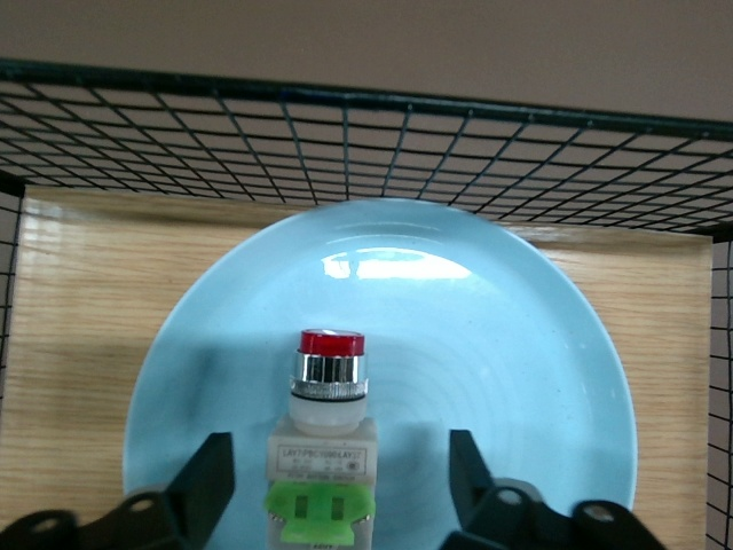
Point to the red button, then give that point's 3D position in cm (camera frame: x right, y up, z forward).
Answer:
(326, 442), at (-1.4, -5.4, 14.8)

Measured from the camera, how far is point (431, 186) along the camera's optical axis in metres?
0.162

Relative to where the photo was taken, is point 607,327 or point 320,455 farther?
point 607,327

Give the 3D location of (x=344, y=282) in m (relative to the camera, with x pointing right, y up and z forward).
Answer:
(-0.010, -0.001, 0.176)

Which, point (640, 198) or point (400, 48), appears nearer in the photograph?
point (640, 198)

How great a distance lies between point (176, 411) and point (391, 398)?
0.081 meters

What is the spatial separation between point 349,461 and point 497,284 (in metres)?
0.088

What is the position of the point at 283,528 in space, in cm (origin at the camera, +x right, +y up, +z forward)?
(-2.9, -8.3, 14.7)

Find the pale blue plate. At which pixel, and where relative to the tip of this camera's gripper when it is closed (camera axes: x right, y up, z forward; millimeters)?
[515, 378], offset (70, 22, 15)

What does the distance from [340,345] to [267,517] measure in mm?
63

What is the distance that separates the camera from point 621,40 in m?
0.360

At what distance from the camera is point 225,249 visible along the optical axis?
0.179 meters

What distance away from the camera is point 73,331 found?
0.571ft

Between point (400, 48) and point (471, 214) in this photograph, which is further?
point (400, 48)

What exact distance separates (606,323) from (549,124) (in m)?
0.124

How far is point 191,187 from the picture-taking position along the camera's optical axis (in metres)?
0.173

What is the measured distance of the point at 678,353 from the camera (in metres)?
0.192

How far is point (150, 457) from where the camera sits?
0.517ft

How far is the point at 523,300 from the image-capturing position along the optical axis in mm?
177
